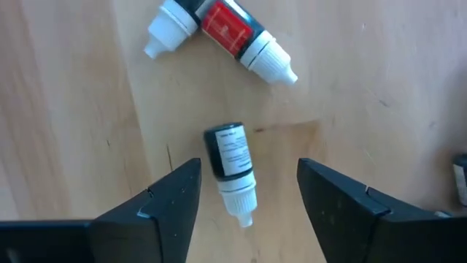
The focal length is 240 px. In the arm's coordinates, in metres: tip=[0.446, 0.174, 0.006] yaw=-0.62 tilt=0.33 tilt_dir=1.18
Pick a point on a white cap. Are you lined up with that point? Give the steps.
White cap: pixel (238, 194)
Going straight down, the gripper lands at: (255, 171)
Error right in the image: about -0.008 m
Error up in the image: about -0.008 m
Image right, in the arm's axes = (cos(yaw), sin(yaw)) = (cos(-0.62), sin(-0.62)) = (0.814, -0.581)
Image up, in the arm's axes = (-sin(yaw), cos(yaw)) = (0.581, 0.814)
Move = error right * image right + error up * image up = -0.008 * (0.814, -0.581) + (-0.008) * (0.581, 0.814) = (-0.011, -0.002) m
Goal = tip + move = (0.446, 0.174) + (-0.011, -0.002) = (0.435, 0.172) m
Distance to move = sqrt((-0.011)^2 + (-0.002)^2) = 0.011 m
Lined up (within 0.02 m)? 0.011 < 0.02, so yes
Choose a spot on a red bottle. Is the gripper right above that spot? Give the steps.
Red bottle: pixel (237, 36)
Going straight down, the gripper lands at: (255, 171)
Error right in the image: about -0.008 m
Error up in the image: about 0.058 m
Image right, in the arm's axes = (cos(yaw), sin(yaw)) = (cos(-0.62), sin(-0.62)) = (0.814, -0.581)
Image up, in the arm's axes = (-sin(yaw), cos(yaw)) = (0.581, 0.814)
Move = error right * image right + error up * image up = -0.008 * (0.814, -0.581) + 0.058 * (0.581, 0.814) = (0.027, 0.052) m
Goal = tip + move = (0.446, 0.174) + (0.027, 0.052) = (0.473, 0.226) m
Distance to move = sqrt(0.027^2 + 0.052^2) = 0.059 m
Lined up (within 0.02 m)? 0.059 >= 0.02, so no
